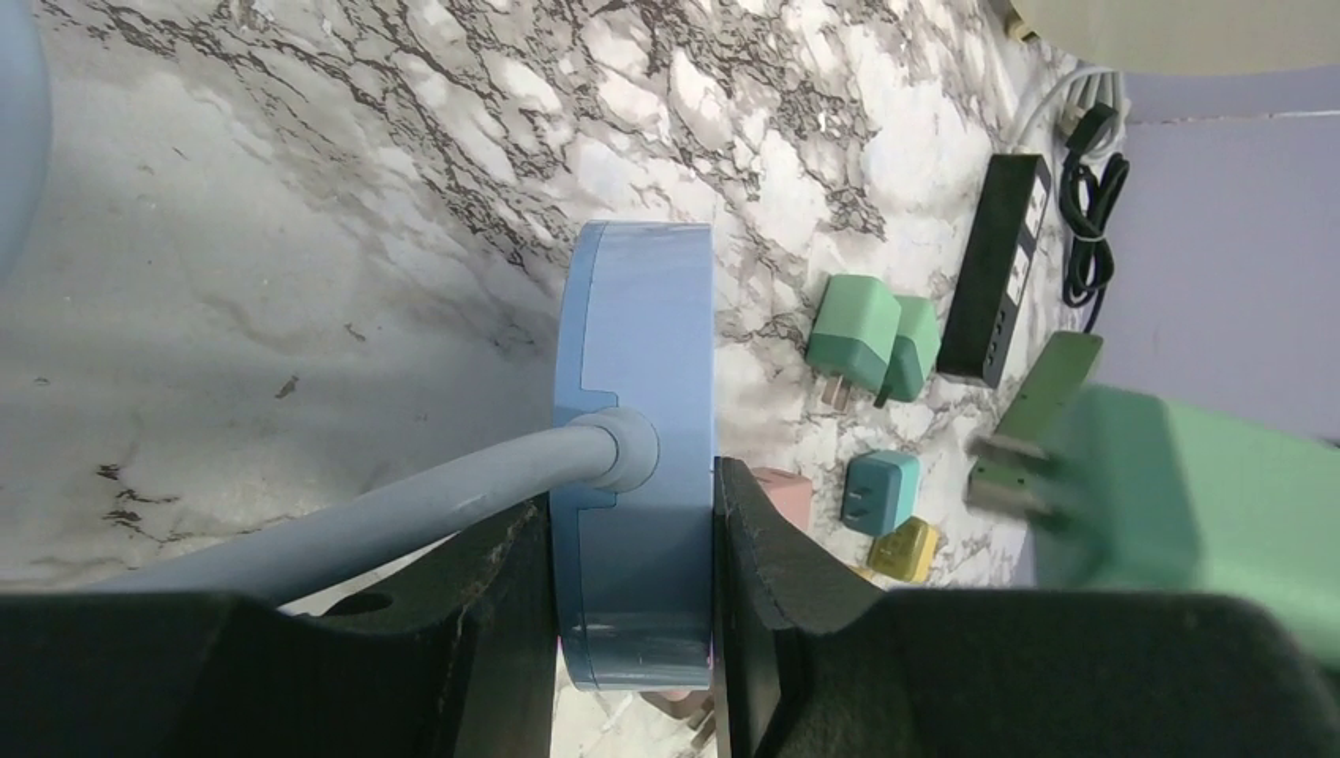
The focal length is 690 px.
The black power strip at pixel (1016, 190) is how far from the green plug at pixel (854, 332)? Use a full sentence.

The distance separating the green plug at pixel (854, 332) and the black power strip at pixel (1016, 190) is roughly 23.1 cm.

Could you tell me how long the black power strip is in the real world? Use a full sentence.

The longest side of the black power strip is approximately 15.7 cm.

